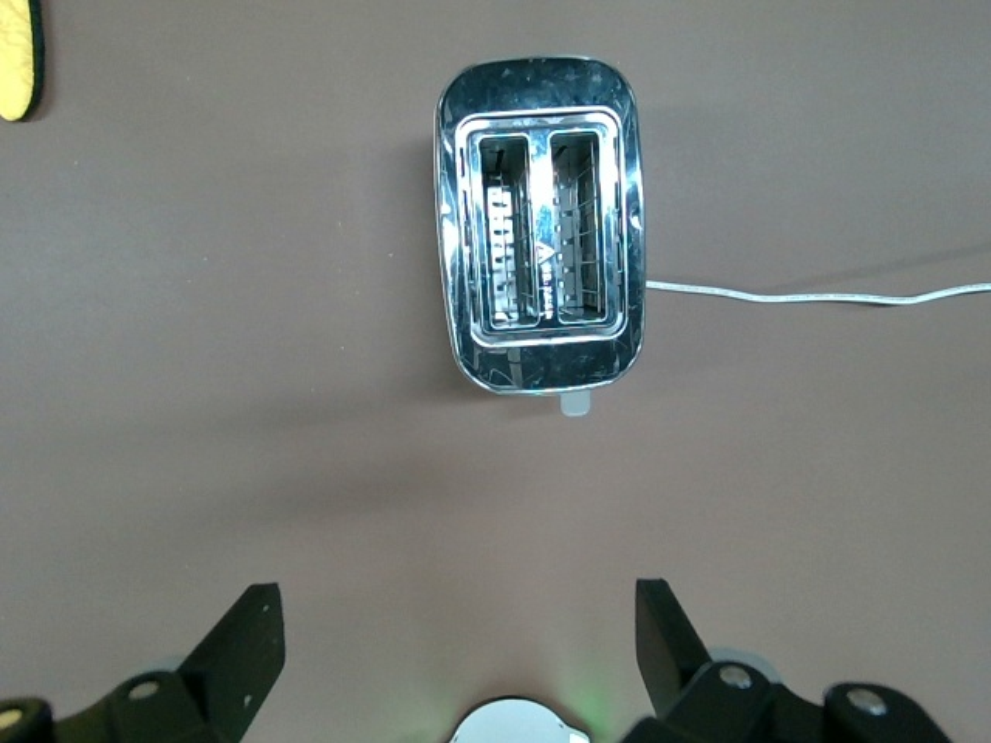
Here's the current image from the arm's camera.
The toaster lies roughly 13 inches from the fingertips.
